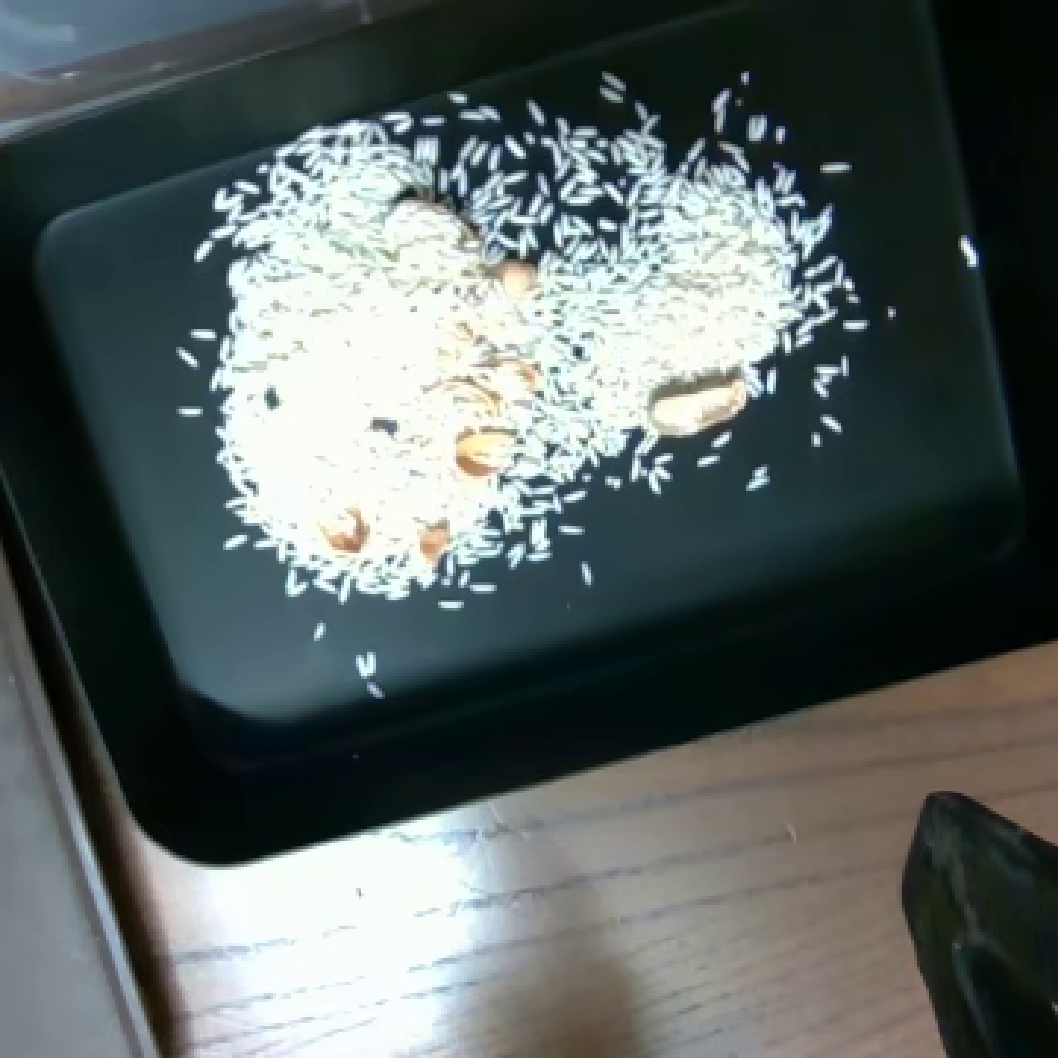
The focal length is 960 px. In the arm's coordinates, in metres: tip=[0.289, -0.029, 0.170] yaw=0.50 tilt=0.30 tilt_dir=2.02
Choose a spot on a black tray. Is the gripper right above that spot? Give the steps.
Black tray: at (944, 539)
Where the gripper would land: (418, 563)
Gap right in the picture ≈ 0.152 m
Gap up in the picture ≈ 0.007 m
Picture right, in the arm's axes = (cos(yaw), sin(yaw)) = (cos(0.50), sin(0.50)) = (0.878, 0.479)
Picture up, in the arm's axes = (-sin(yaw), cos(yaw)) = (-0.479, 0.878)
Move = gap right × picture right + gap up × picture up = 0.152 × (0.878, 0.479) + 0.007 × (-0.479, 0.878) = (0.130, 0.079) m
Goal = tip + move = (0.289, -0.029) + (0.130, 0.079) = (0.419, 0.050) m
Length of the move = √(0.130² + 0.079²) = 0.152 m
Lined up (within 0.02 m)? 0.152 ≥ 0.02, so no
